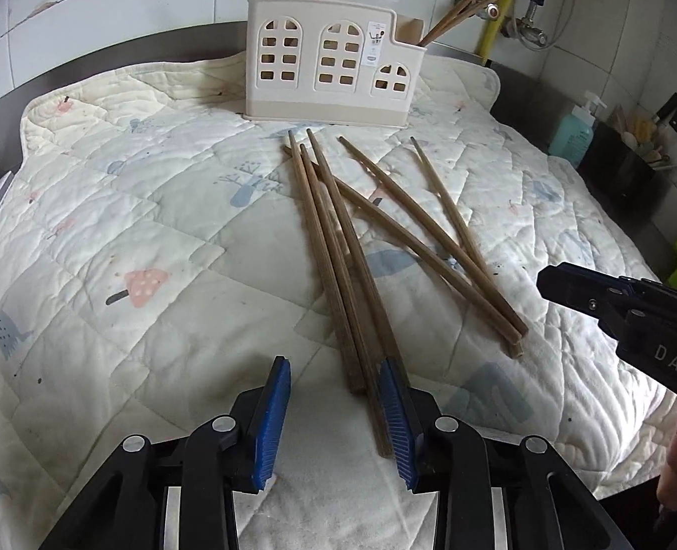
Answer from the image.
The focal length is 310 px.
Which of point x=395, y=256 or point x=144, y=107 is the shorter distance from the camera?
point x=395, y=256
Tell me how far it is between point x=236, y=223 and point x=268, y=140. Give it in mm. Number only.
124
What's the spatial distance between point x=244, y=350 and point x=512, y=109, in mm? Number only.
678
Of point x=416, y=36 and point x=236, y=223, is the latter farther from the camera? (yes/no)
no
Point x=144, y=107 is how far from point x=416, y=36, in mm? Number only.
349
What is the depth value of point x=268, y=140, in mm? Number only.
265
